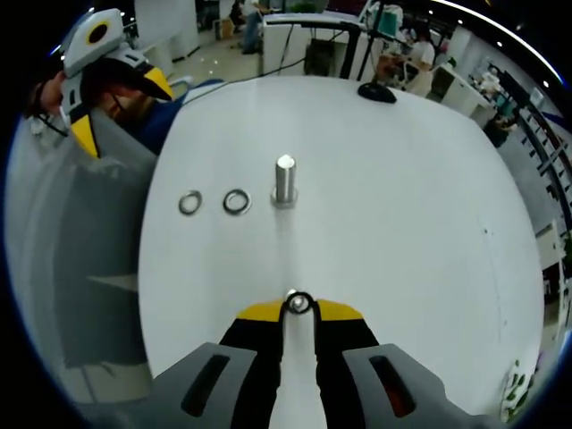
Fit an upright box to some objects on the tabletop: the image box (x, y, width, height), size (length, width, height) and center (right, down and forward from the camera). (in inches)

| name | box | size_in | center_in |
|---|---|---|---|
| silver metal bolt | [272, 155, 26, 53] | [1.0, 0.8, 2.6] | [0.0, -1.2, 7.8] |

